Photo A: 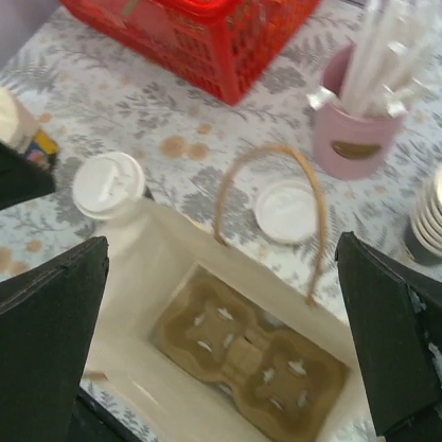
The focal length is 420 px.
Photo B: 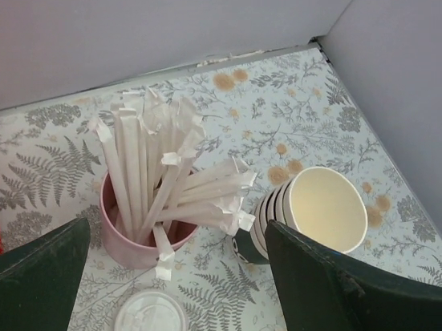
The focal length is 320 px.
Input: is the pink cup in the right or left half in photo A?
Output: right
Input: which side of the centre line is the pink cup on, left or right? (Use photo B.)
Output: left
